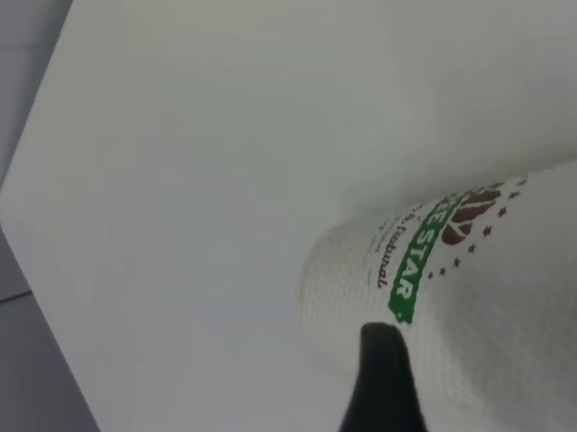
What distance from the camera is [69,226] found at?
46.2 centimetres

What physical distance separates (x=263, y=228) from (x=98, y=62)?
0.512ft

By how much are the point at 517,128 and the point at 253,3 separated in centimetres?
13.6

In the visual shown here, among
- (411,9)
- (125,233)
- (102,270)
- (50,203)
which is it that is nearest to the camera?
(411,9)

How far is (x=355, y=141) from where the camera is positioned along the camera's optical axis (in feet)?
0.89

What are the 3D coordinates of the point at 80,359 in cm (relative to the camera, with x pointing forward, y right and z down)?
(50.2, -16.3, 11.3)

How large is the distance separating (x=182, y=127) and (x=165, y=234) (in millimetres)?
71

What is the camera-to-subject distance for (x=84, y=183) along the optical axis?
433mm

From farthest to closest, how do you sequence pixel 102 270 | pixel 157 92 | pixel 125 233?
pixel 102 270, pixel 125 233, pixel 157 92

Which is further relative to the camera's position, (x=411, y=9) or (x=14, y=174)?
(x=14, y=174)

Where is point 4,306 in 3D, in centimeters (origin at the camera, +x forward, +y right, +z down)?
(62.9, -27.8, 8.9)

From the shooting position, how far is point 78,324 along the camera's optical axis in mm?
490

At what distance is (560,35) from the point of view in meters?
0.21

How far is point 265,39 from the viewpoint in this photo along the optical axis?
29.2cm

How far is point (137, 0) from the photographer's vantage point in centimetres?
34.8

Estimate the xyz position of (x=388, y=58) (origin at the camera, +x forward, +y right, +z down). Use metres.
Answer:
(0.251, 0.039, -0.062)

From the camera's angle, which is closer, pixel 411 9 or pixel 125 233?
pixel 411 9

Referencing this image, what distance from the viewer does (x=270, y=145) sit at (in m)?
0.30

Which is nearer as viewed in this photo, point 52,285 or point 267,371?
point 267,371

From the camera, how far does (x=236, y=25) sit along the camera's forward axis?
0.30 meters

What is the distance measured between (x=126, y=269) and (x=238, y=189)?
134 millimetres

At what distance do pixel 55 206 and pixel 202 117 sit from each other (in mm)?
190

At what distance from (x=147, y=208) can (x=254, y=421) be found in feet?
0.47
